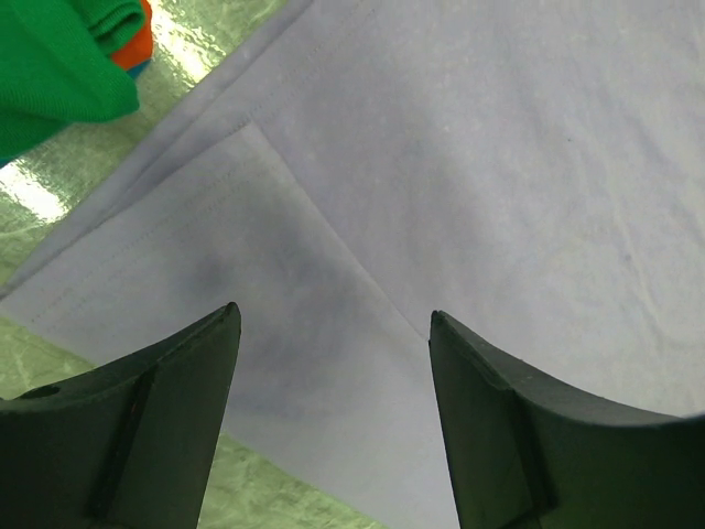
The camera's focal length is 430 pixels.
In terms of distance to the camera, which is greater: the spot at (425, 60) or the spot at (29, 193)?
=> the spot at (425, 60)
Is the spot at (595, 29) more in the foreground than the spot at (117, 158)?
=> no
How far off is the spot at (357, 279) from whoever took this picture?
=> around 224 millimeters
